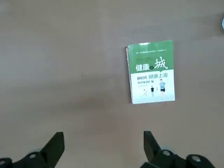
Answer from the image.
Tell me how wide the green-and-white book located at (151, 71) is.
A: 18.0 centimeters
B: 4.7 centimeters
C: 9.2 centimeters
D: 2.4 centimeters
A
